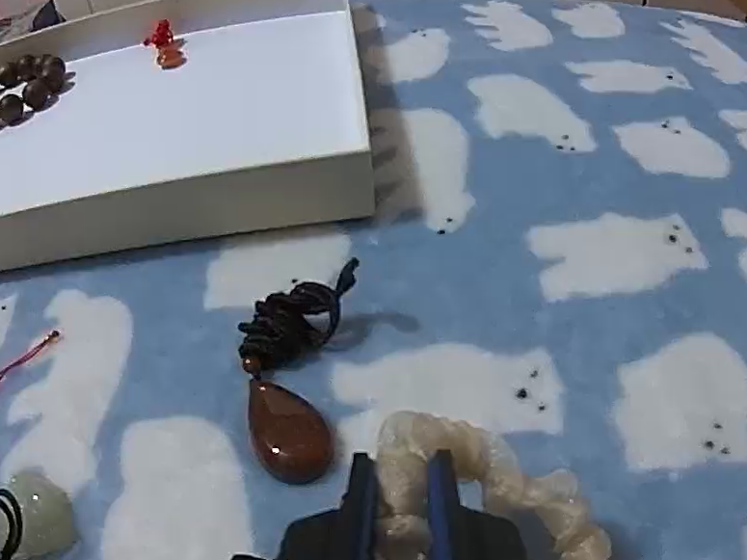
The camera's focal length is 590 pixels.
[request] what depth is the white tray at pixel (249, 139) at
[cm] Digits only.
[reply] 28.9
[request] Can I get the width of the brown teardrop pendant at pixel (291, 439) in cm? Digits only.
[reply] 2.6
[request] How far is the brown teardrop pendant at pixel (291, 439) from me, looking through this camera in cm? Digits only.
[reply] 17.7
